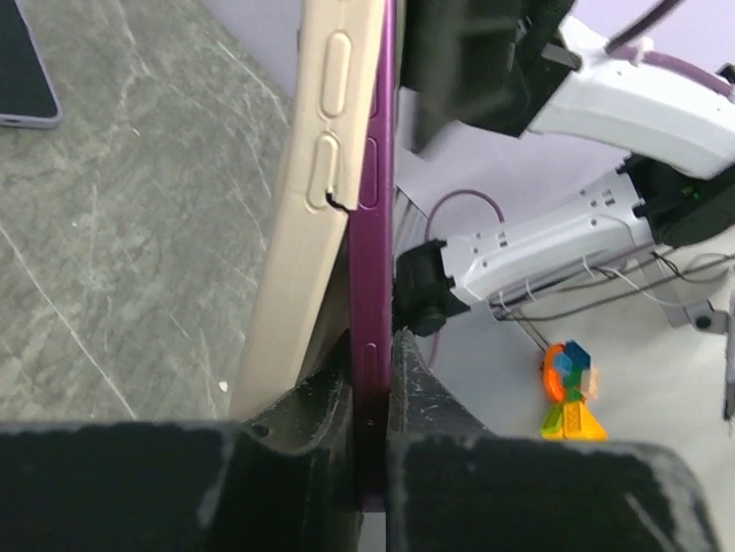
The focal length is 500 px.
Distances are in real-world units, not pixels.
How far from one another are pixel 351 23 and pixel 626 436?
61.88 inches

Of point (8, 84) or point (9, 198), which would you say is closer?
point (9, 198)

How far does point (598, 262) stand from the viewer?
0.779 m

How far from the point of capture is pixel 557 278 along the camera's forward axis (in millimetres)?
824

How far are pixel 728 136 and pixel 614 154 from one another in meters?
0.382

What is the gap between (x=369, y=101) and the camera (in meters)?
0.084

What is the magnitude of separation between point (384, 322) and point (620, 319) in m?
1.126

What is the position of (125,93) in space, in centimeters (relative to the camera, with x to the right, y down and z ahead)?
(-24.2, -18.3, 51.4)

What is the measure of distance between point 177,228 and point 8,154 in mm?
139

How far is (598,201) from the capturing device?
0.439 metres

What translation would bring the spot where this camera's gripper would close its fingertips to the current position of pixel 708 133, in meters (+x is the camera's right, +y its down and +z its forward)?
(0.236, -0.119, 0.183)

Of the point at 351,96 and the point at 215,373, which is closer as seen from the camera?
the point at 351,96

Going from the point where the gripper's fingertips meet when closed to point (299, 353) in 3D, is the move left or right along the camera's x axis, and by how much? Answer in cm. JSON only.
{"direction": "left", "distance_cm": 1.7}

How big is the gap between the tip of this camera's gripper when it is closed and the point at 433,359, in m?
0.560

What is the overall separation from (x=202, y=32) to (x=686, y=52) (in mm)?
628

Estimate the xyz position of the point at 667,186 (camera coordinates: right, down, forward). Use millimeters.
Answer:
(256, -76, 404)

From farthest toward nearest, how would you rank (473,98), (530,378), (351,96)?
(530,378) → (473,98) → (351,96)

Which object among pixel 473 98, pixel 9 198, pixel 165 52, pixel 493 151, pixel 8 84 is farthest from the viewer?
pixel 493 151

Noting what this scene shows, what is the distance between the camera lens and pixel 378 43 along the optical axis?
82 mm

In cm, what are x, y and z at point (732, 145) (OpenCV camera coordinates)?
(26.6, -9.5, 34.1)

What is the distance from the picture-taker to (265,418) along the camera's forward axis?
8.2 centimetres

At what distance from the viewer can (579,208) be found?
44.8 centimetres

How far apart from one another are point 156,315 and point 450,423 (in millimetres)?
409

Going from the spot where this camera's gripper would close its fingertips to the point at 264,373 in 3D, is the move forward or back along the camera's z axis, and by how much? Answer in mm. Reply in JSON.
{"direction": "back", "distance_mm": 51}

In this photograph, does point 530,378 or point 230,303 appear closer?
point 230,303

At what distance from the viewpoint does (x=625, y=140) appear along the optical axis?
335 mm

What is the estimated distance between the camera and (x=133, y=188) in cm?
47.3
